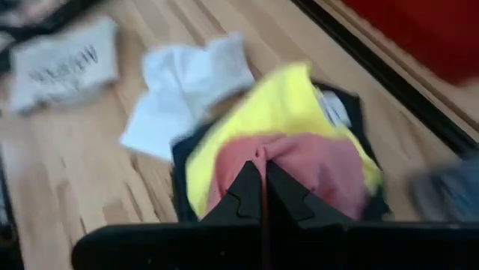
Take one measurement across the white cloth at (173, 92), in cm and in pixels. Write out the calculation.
Physical size: about 31.2 cm
Opposite edges: (120, 141), (238, 33)
Size in the image = sqrt((238 - 120)^2 + (141 - 33)^2) = 160 px
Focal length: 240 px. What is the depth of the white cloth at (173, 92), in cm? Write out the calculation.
Distance from the camera = focal length * physical size / size in the image = 240 * 31.2 / 160 = 46.8 cm
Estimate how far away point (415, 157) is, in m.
0.357
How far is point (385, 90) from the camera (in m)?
0.395
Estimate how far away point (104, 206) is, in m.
0.454
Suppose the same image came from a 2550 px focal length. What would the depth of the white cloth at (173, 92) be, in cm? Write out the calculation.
Distance from the camera = focal length * physical size / size in the image = 2550 * 31.2 / 160 = 497.2 cm
